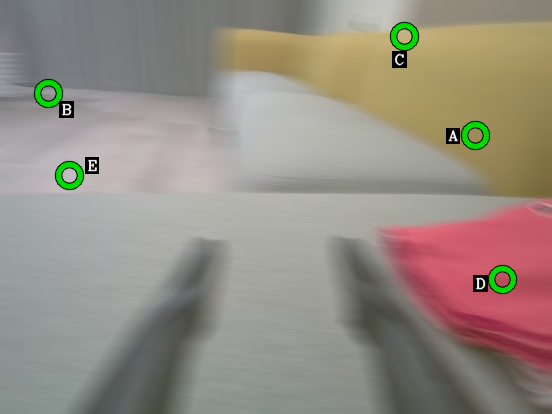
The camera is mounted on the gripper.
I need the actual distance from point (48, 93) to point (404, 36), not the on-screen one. It comes to 302.2 cm.
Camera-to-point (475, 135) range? Depth: 76.8 cm.
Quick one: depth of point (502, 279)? Roughly 19.5 cm from the viewpoint.
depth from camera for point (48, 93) Close to 276.6 cm.
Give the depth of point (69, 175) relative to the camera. Roughly 126.0 cm.
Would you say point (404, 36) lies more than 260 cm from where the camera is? No.
